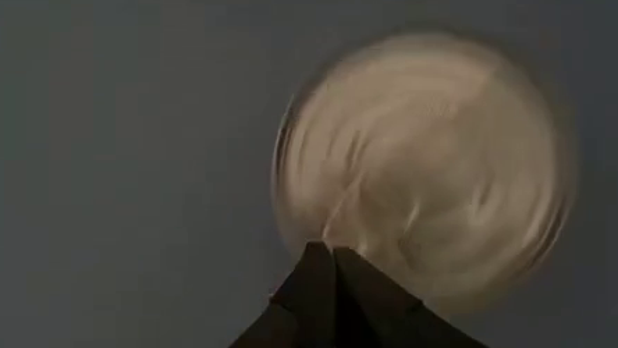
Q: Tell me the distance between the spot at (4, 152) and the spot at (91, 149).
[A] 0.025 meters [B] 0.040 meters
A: [B] 0.040 meters
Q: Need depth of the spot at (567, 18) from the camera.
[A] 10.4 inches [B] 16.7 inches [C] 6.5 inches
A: [C] 6.5 inches
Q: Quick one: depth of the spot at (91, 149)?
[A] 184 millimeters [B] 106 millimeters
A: [A] 184 millimeters
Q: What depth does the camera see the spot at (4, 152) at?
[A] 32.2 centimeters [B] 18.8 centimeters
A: [B] 18.8 centimeters
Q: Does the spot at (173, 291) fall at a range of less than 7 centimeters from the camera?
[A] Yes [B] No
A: [B] No
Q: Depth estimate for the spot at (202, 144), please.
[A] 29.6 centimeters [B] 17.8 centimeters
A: [B] 17.8 centimeters
